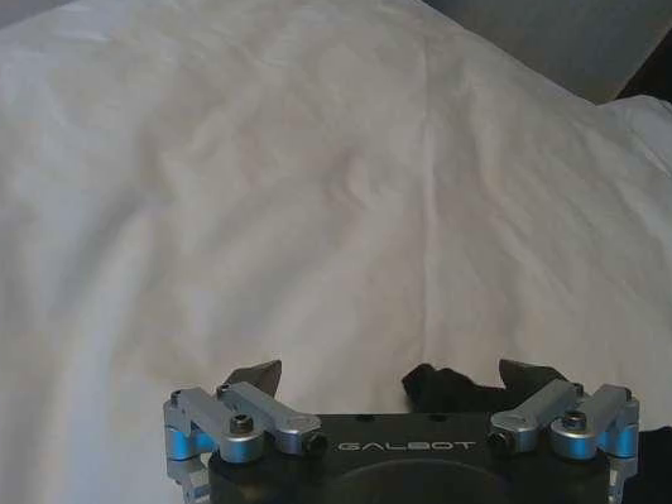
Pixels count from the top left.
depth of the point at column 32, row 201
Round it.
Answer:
28 centimeters
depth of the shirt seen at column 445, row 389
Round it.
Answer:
28 centimeters
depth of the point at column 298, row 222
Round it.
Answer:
37 centimeters
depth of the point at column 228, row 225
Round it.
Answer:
34 centimeters
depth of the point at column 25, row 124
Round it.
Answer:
33 centimeters
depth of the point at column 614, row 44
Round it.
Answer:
298 centimeters
